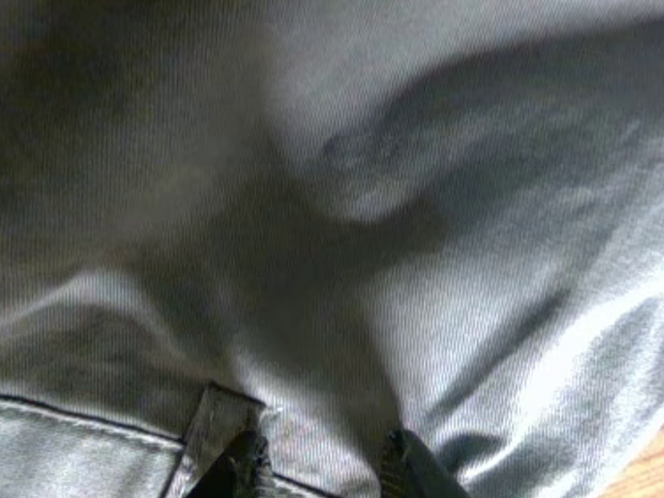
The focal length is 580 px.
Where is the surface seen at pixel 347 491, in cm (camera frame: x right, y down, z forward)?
(0.4, 6.2, 14.5)

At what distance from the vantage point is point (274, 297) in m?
0.12

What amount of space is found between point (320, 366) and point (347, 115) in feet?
0.18

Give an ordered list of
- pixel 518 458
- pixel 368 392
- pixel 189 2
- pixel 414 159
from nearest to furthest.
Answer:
pixel 189 2
pixel 414 159
pixel 368 392
pixel 518 458

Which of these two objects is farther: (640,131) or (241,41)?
(640,131)

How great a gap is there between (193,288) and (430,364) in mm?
57

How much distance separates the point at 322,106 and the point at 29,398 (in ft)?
0.28

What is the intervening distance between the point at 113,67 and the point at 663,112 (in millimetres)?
104

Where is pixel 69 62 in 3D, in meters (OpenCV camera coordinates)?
(-0.041, -0.029, 0.089)

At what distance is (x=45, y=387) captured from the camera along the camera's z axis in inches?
4.59

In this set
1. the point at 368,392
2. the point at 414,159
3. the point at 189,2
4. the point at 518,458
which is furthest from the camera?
the point at 518,458

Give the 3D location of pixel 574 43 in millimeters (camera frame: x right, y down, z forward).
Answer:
(45, -38, 107)

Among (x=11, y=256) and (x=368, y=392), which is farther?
(x=368, y=392)

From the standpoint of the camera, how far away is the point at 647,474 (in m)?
0.19

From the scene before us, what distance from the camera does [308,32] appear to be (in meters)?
0.09

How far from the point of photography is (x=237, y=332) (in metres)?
0.12

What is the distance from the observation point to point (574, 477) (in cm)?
16.8

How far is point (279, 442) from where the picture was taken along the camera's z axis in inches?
5.25

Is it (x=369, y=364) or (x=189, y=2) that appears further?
(x=369, y=364)

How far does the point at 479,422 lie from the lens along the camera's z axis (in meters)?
0.15

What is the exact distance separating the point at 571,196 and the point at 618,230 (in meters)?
0.01

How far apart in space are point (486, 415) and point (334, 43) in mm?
100

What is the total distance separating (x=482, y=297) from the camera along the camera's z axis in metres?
0.13
